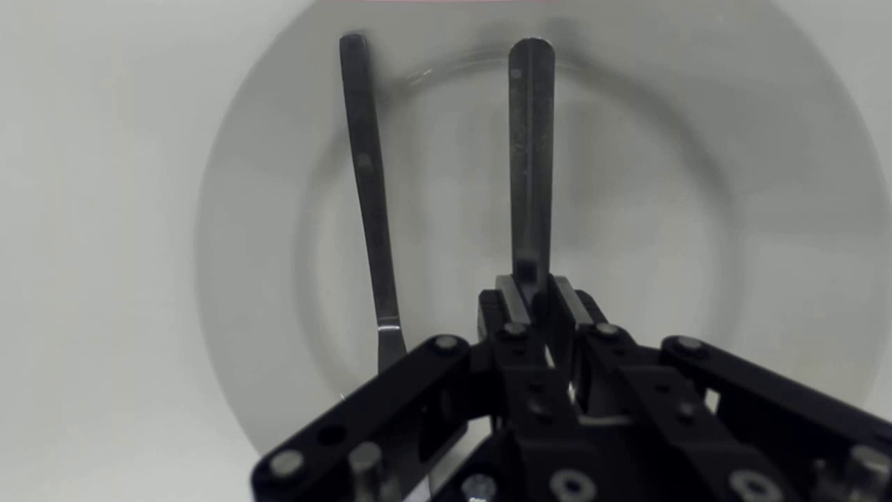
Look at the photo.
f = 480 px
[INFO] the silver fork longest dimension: 0.089 m.
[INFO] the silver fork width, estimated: 0.014 m.
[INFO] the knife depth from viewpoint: 0.185 m.
